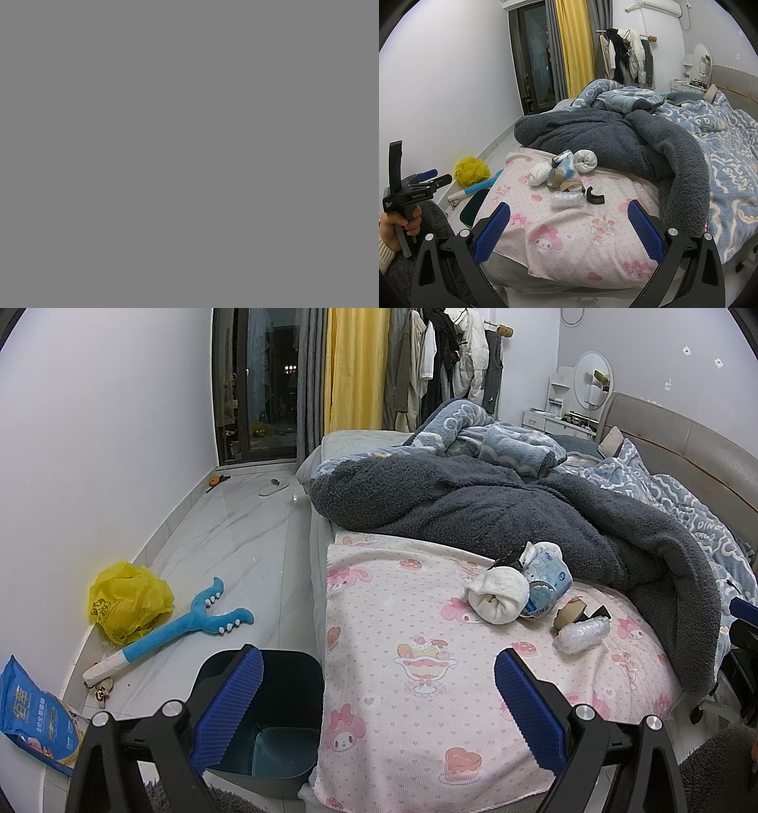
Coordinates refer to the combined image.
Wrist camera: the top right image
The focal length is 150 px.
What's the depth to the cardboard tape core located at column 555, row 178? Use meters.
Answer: 0.321 meters
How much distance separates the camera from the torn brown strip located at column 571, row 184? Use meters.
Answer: 0.301 meters
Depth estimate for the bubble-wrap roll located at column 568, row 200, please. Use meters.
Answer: 0.274 meters
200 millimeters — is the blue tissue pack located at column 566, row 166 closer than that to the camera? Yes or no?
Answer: no
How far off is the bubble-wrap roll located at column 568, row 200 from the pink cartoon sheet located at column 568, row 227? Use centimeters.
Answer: 5.5 centimeters
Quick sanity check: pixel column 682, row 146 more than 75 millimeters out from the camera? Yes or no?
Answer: yes
